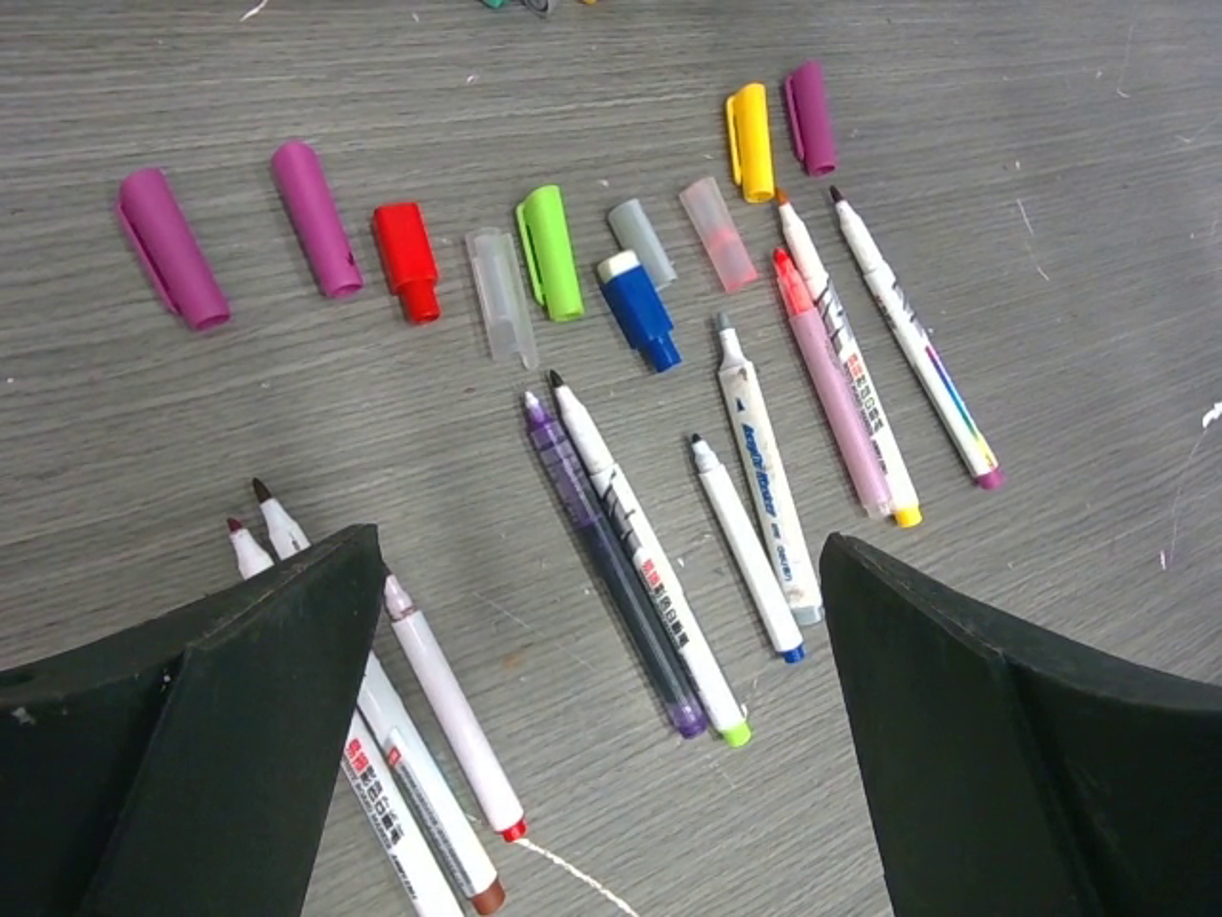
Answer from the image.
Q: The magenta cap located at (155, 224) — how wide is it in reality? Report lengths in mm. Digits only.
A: 16
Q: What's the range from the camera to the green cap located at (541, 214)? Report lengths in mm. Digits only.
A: 234
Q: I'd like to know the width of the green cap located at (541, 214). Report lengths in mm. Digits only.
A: 16
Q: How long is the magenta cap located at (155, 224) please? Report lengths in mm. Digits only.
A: 43
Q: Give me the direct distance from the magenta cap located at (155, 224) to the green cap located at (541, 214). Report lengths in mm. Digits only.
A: 106
